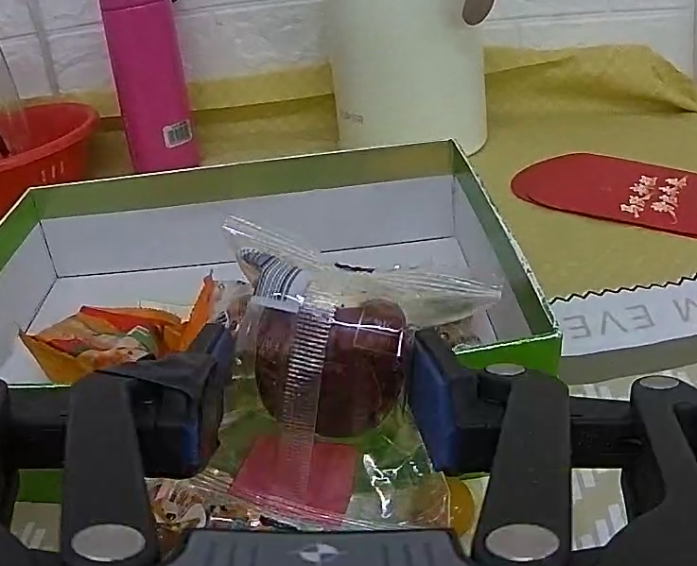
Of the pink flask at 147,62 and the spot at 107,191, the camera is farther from the pink flask at 147,62.
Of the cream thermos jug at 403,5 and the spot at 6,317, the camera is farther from the cream thermos jug at 403,5.
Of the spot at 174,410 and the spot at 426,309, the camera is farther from the spot at 426,309.
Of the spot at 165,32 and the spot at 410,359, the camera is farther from the spot at 165,32.
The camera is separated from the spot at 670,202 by 452 millimetres.
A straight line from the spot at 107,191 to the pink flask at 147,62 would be 185 millimetres long.
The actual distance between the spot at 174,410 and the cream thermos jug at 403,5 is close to 469 millimetres.
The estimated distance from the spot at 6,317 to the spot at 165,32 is 296 millimetres.
